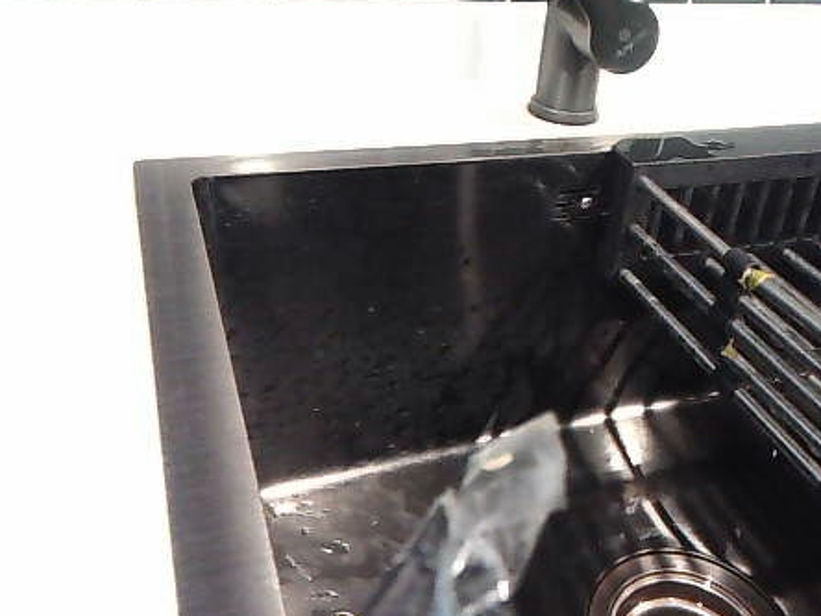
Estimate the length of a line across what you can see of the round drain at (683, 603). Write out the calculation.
Actual size ≈ 10.4 cm
Opposite edges: (590, 603), (773, 603)
Apparent size = 773 - 590 = 183 px
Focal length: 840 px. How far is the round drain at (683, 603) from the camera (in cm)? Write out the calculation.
Distance = focal length · actual size / apparent size = 840 · 10.4 / 183 = 47.7 cm
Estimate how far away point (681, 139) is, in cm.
52.8
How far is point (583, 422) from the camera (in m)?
0.587
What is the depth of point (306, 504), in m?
0.500
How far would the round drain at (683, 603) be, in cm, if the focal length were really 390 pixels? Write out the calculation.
Distance = focal length · actual size / apparent size = 390 · 10.4 / 183 = 22.2 cm
